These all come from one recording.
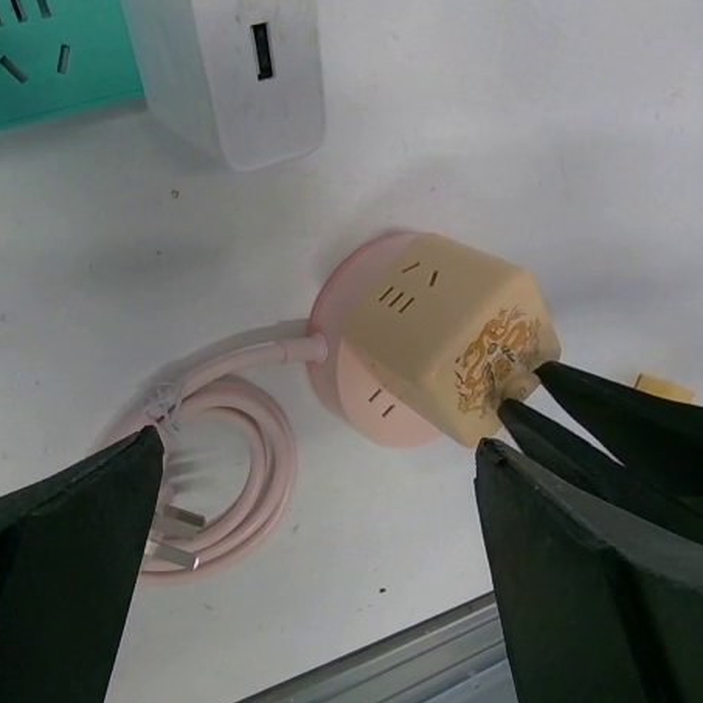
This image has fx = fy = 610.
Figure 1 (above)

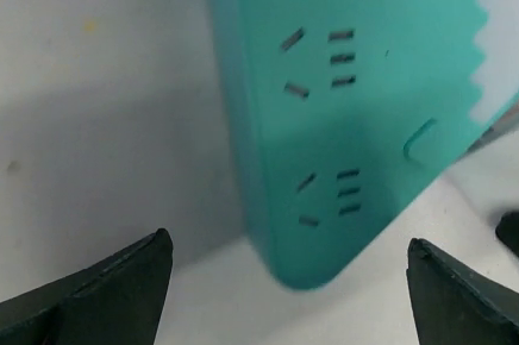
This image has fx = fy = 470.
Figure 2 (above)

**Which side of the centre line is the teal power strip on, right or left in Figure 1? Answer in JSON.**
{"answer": "left"}

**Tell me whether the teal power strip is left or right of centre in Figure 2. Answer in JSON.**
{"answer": "right"}

